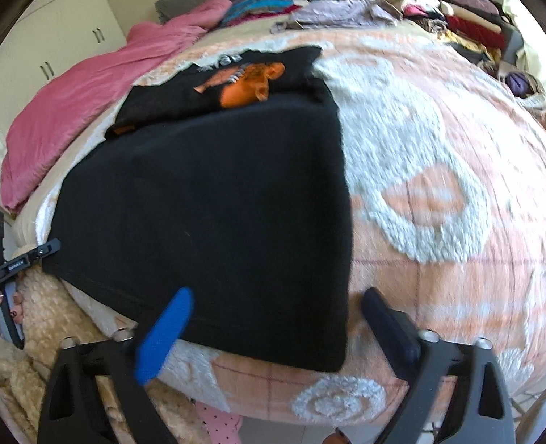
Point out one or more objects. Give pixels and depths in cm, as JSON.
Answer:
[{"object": "tufted peach bedspread", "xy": [441, 208], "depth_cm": 11.1}]

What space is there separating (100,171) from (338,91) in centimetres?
30.3

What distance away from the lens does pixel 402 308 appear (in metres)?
0.094

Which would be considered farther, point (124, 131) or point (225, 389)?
point (124, 131)

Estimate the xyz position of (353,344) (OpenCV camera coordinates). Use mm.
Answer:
(41, 62, 95)

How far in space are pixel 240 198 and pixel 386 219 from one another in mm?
94

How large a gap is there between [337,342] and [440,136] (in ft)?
0.579

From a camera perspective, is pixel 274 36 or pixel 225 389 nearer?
pixel 225 389

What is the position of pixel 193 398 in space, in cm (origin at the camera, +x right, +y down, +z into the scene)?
(-6.7, 14.5, 13.2)

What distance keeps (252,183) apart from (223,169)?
2.9 centimetres

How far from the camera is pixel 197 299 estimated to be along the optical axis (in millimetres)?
122

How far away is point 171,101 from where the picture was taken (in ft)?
0.859

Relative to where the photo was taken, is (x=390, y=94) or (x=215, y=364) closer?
(x=215, y=364)

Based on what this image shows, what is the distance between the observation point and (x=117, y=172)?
0.658 ft

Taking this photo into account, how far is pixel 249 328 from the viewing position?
10.9 cm

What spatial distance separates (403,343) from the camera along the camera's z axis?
0.203 ft

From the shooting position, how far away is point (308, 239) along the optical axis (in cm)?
12.2

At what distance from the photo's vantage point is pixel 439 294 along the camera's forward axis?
0.290ft
